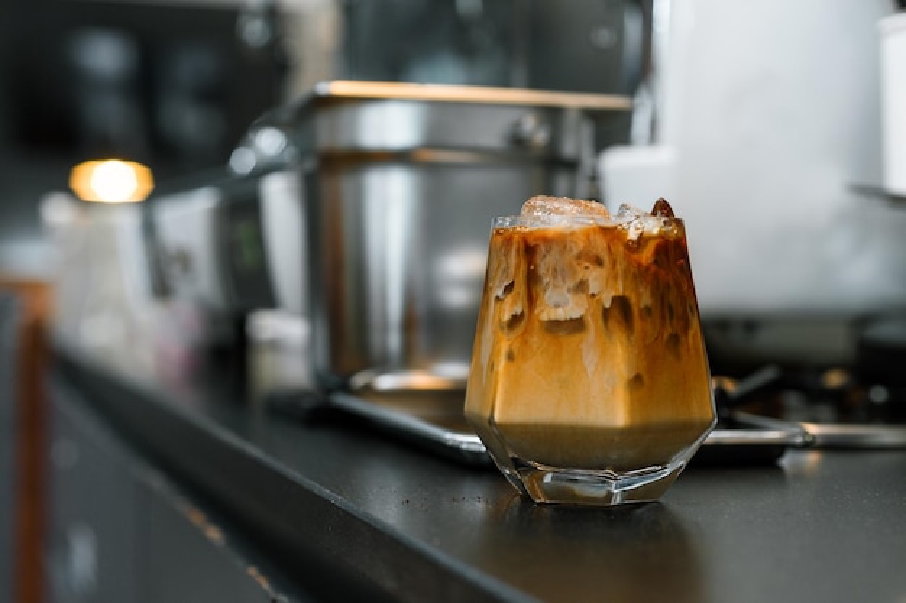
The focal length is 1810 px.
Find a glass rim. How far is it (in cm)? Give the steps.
Location: (575, 220)
Endpoints: (491, 221), (682, 219)
Apparent span = √((682 − 491)² + (221 − 219)²) = 191 px
Actual span ≈ 6.6 cm
Distance = focal length × actual span ÷ apparent span = 1810 × 6.6 ÷ 191 = 62.5 cm
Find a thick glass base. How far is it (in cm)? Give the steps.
Location: (595, 485)
Endpoints: (515, 485), (675, 479)
Apparent span = √((675 − 515)² + (485 − 479)²) = 160 px
Actual span ≈ 5.5 cm
Distance = focal length × actual span ÷ apparent span = 1810 × 5.5 ÷ 160 = 62.2 cm
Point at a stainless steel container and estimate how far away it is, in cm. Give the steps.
Location: (417, 208)
Endpoints: (313, 356), (527, 90)
Apparent span = √((527 − 313)² + (356 − 90)²) = 341 px
Actual span ≈ 17.7 cm
Distance = focal length × actual span ÷ apparent span = 1810 × 17.7 ÷ 341 = 94.0 cm
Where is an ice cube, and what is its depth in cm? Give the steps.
Location: (562, 207)
Endpoints: (523, 206), (607, 208)
Apparent span = √((607 − 523)² + (208 − 206)²) = 84 px
Actual span ≈ 2.9 cm
Distance = focal length × actual span ÷ apparent span = 1810 × 2.9 ÷ 84 = 62.5 cm
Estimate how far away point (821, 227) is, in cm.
92.7
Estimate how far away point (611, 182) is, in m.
0.982
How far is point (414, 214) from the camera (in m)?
0.937
